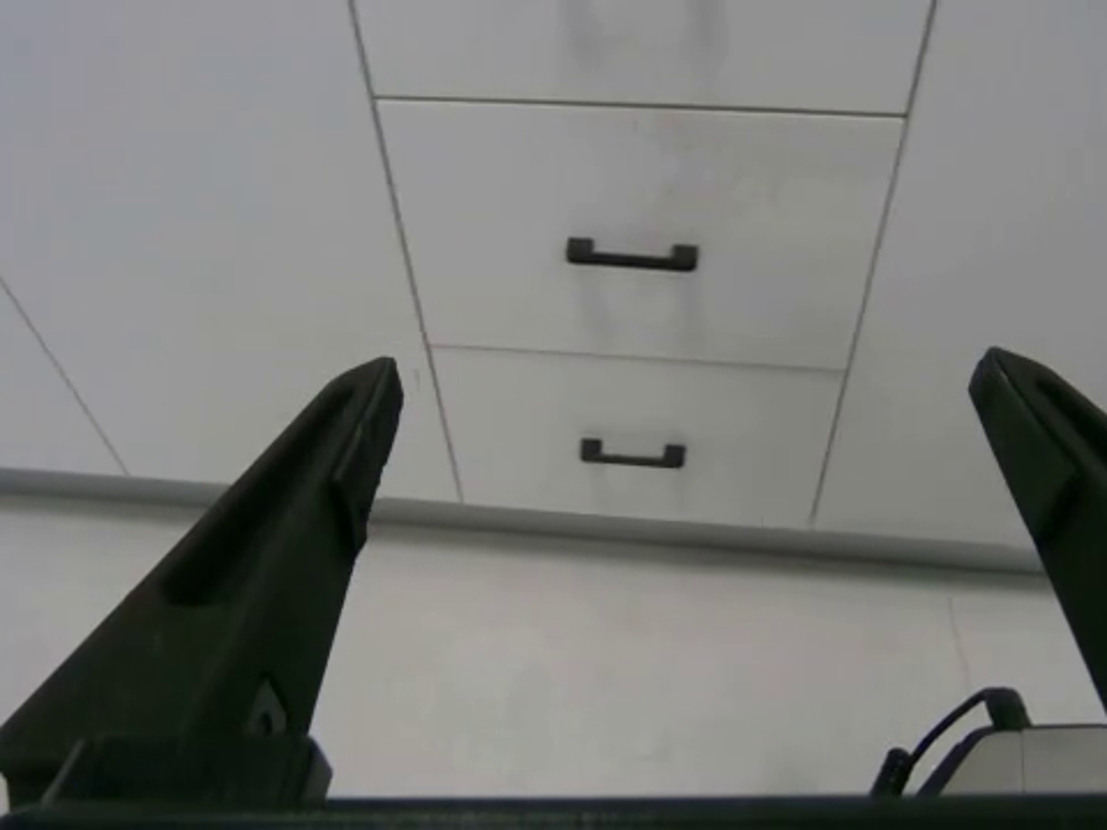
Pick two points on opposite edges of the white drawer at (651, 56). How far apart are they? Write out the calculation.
Real span ≈ 35.5 cm
Edges: (370, 56), (916, 56)
Span in pixels = 916 - 370 = 546 px
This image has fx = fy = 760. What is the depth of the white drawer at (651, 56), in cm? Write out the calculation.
Distance from the camera = focal length · real span / span in pixels = 760 · 35.5 / 546 = 49.4 cm
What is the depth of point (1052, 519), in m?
0.105
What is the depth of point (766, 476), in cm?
71.0
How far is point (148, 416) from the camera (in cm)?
73.5
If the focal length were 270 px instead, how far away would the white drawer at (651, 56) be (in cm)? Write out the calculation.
Distance from the camera = focal length · real span / span in pixels = 270 · 35.5 / 546 = 17.6 cm
